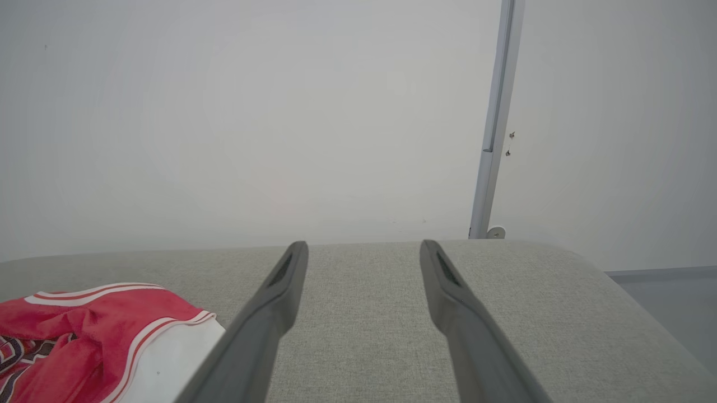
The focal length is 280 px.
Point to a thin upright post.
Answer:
(496, 112)

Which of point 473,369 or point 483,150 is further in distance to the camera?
point 483,150

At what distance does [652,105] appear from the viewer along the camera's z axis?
56.4 cm

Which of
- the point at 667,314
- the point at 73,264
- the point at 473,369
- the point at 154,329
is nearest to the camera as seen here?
the point at 473,369

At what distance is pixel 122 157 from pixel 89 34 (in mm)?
209

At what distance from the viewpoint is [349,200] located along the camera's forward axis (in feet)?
1.900

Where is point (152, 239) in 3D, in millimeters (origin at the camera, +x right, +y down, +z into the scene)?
(-451, 87, 600)

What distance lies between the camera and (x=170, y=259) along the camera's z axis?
1.432ft

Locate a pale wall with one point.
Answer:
(280, 112)

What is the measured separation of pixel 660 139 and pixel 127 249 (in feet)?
4.001

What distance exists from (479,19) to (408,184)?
307mm

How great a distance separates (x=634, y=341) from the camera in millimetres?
277

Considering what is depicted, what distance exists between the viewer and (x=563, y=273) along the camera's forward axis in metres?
0.380

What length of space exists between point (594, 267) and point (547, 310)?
0.158m

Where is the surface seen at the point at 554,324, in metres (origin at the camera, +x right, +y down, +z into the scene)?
(0.214, 0.135, 0.298)

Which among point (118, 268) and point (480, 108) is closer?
point (118, 268)

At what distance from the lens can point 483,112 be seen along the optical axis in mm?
511

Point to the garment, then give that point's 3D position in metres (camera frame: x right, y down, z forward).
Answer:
(84, 324), at (-0.268, 0.122, 0.260)

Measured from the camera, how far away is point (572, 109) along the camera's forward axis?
1.862 feet

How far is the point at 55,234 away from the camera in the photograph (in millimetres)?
591
